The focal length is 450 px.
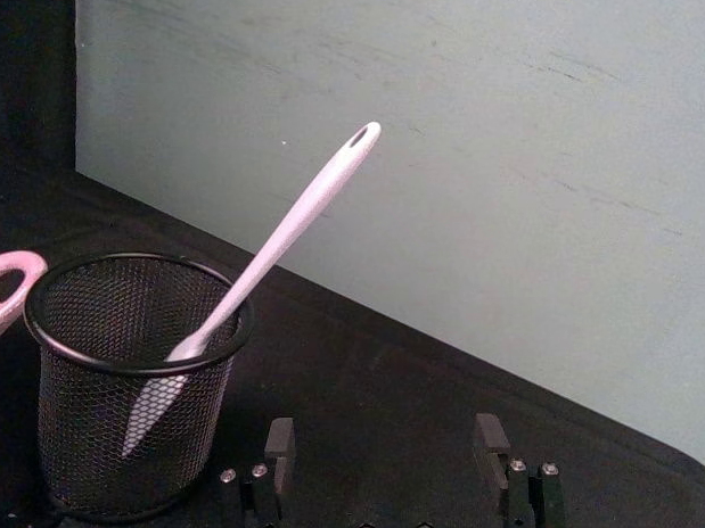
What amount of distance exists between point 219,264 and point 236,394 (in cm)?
15.8

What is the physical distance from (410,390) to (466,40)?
0.49m

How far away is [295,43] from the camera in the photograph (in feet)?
2.23

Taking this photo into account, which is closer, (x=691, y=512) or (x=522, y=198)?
(x=691, y=512)

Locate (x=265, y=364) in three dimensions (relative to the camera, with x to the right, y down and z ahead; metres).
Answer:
(-0.065, 0.076, 0.337)

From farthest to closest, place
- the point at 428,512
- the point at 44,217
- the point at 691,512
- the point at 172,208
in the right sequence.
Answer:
the point at 172,208 → the point at 44,217 → the point at 691,512 → the point at 428,512

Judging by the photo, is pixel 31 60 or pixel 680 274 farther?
pixel 31 60

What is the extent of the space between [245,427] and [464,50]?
22.09 inches

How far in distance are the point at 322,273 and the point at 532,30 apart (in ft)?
1.61

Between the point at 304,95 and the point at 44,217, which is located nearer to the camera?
the point at 44,217

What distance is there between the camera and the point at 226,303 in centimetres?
21.0

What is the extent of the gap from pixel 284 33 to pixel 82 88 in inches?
16.62

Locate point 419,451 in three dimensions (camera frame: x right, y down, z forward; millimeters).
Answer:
(47, 130, 309)

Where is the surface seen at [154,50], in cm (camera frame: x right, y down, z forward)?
(-33.5, -36.1, 75.5)

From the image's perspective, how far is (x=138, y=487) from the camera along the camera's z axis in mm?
205

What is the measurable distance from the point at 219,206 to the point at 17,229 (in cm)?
44.7

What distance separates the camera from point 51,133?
81.4 cm

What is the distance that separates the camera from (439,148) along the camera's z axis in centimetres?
67.0

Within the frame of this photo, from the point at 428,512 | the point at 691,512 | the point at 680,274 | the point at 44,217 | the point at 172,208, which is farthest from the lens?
the point at 172,208

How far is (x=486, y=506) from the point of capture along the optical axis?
28.5 centimetres

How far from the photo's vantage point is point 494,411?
1.193 feet

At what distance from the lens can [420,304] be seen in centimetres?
77.3

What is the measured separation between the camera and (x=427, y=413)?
0.34m
